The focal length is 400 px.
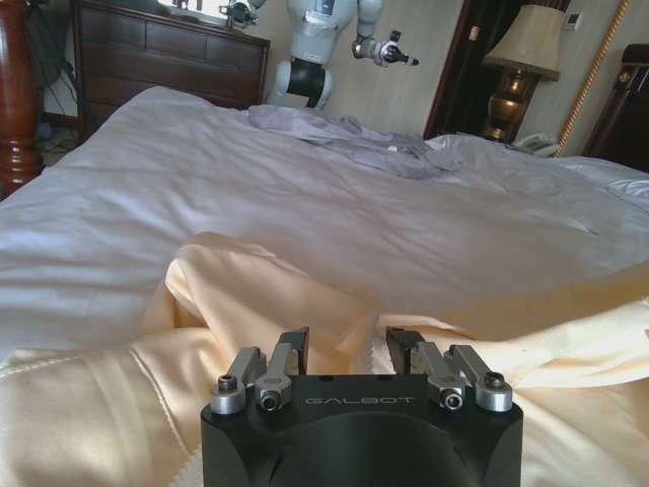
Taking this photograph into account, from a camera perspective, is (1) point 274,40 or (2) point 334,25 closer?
(2) point 334,25

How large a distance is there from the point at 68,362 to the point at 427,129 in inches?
148.76

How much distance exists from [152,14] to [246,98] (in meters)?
0.73

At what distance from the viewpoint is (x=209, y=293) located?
260mm

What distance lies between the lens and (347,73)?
331.1 cm

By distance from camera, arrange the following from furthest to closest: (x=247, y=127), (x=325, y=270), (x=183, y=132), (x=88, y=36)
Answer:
(x=88, y=36)
(x=247, y=127)
(x=183, y=132)
(x=325, y=270)

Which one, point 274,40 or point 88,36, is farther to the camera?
point 274,40

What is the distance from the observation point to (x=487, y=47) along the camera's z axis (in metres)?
3.26

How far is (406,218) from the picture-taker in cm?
67.0

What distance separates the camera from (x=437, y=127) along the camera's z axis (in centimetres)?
359.5

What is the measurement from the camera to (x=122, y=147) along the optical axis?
678 mm

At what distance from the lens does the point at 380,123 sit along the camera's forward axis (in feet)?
11.72

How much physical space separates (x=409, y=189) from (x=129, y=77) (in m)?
2.40

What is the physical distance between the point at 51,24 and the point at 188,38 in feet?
2.41

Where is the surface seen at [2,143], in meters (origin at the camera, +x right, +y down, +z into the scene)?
(-0.765, -0.247, 0.935)

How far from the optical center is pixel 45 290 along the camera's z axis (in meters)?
0.31

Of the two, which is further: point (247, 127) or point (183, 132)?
point (247, 127)

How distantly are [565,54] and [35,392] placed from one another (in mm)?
2834

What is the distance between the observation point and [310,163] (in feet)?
2.81

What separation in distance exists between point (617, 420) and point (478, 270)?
279 millimetres

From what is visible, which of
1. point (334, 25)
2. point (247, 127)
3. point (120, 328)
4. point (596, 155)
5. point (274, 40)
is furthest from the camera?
point (274, 40)

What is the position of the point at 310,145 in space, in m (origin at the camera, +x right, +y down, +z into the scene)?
(-0.043, -0.274, 1.064)

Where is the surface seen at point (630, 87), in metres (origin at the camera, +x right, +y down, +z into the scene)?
(1.412, -0.748, 1.850)
